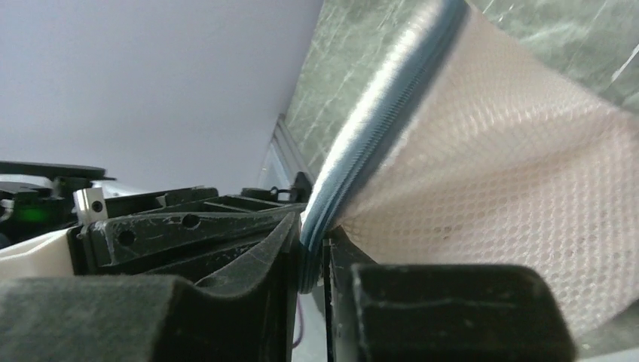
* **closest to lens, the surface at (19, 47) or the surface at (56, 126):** the surface at (19, 47)
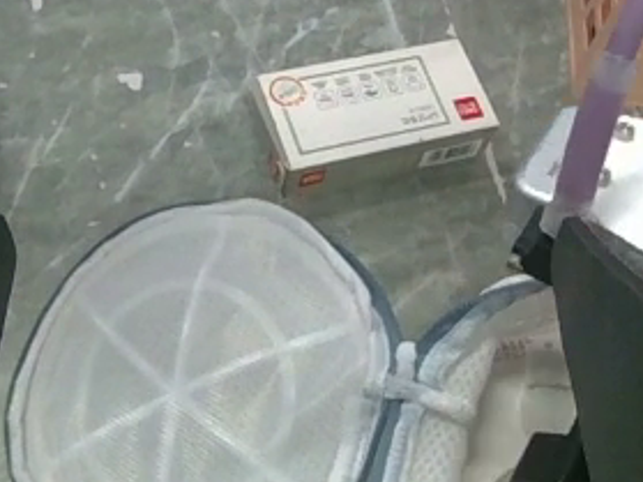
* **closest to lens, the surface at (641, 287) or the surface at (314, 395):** the surface at (641, 287)
